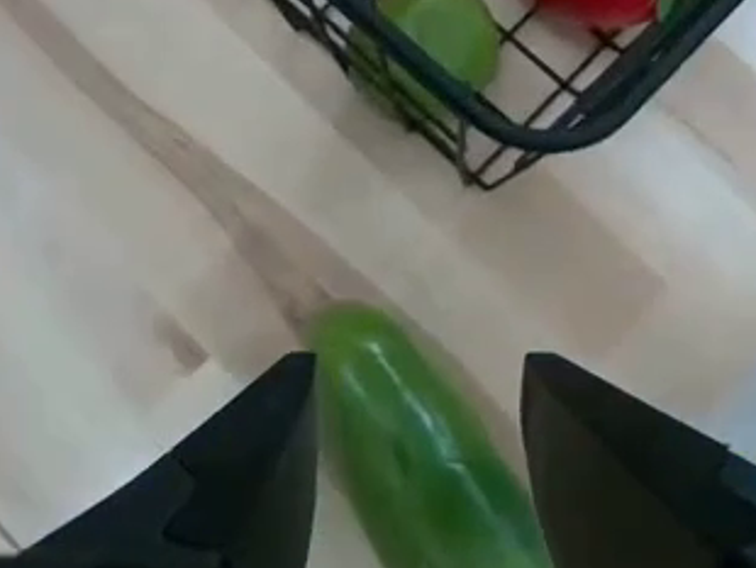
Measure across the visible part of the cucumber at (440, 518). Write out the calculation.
Actual span ≈ 4.8 cm
Endpoints: (378, 558), (512, 473)
Apparent span = sqrt((512 - 378)^2 + (558 - 473)^2) = 159 px
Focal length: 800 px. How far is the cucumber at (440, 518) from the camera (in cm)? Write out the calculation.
Distance = focal length * actual span / apparent span = 800 * 4.8 / 159 = 24.2 cm
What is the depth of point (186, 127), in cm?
28.9
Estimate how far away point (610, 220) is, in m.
0.29
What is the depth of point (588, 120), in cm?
16.3
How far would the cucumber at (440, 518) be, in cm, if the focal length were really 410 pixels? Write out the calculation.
Distance = focal length * actual span / apparent span = 410 * 4.8 / 159 = 12.4 cm
